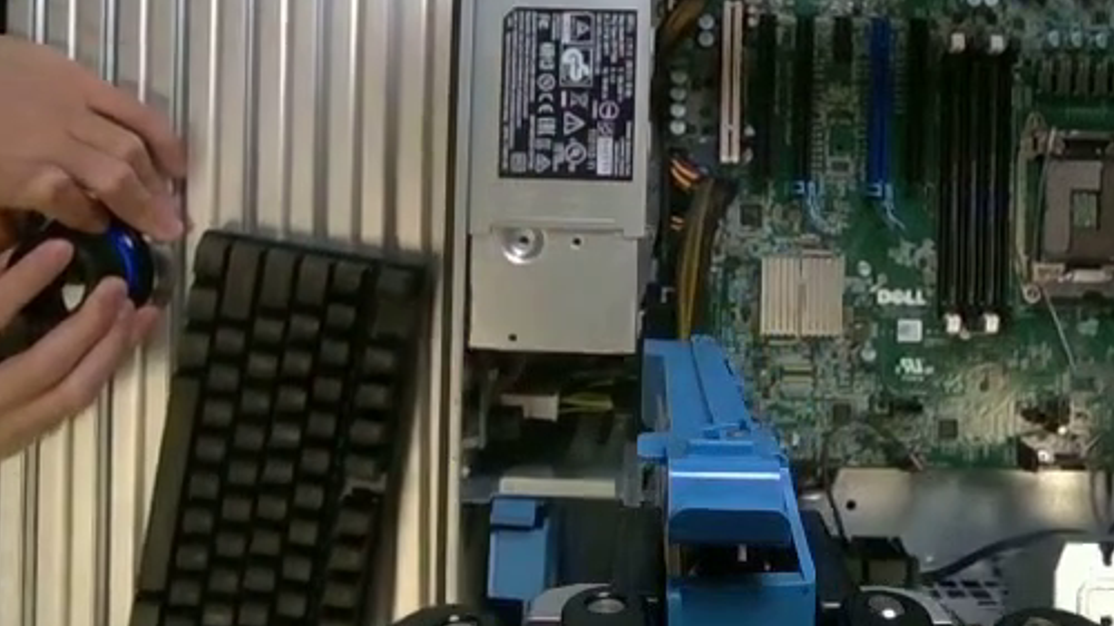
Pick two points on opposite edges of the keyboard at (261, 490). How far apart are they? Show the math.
Physical size ≈ 12.1 cm
Edges: (160, 472), (390, 513)
Apparent size = sqrt((390 - 160)^2 + (513 - 472)^2) = 234 px
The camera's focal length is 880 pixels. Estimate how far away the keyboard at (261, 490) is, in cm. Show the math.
Depth = focal length * physical size / apparent size = 880 * 12.1 / 234 = 45.5 cm
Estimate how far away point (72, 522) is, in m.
0.493
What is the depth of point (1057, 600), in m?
0.398
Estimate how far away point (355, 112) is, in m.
0.492
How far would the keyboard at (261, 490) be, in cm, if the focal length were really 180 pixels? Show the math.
Depth = focal length * physical size / apparent size = 180 * 12.1 / 234 = 9.3 cm
